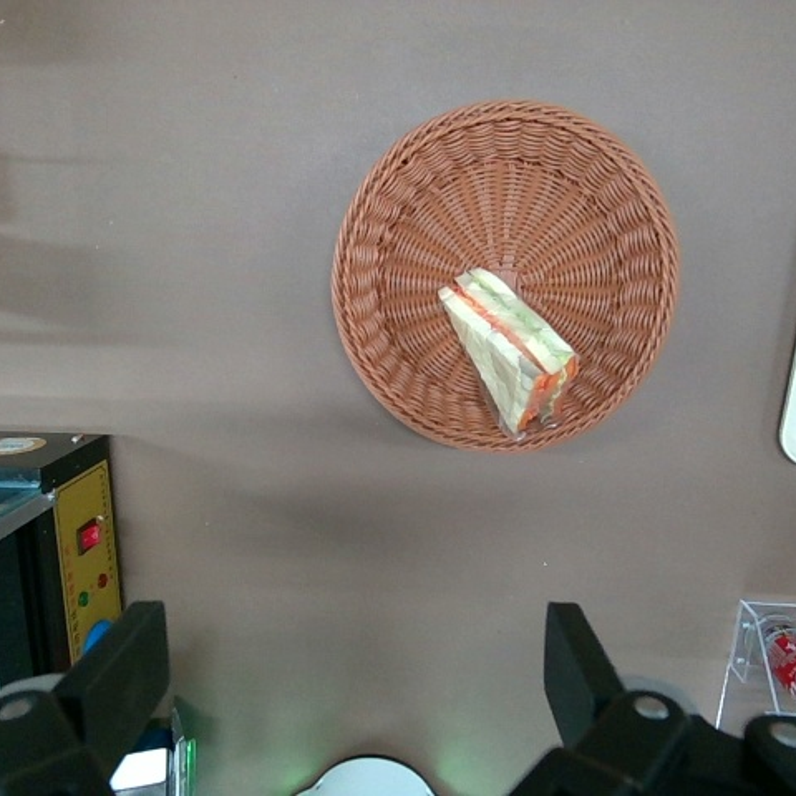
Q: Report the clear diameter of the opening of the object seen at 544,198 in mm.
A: 276 mm
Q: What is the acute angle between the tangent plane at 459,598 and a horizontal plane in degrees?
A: 0 deg
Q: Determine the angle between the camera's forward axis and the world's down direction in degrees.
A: 12 deg
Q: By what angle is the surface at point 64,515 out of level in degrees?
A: 90 deg
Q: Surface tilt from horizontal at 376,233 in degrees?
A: 46 deg
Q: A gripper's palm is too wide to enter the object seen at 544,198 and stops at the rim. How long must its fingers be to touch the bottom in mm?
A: 43 mm
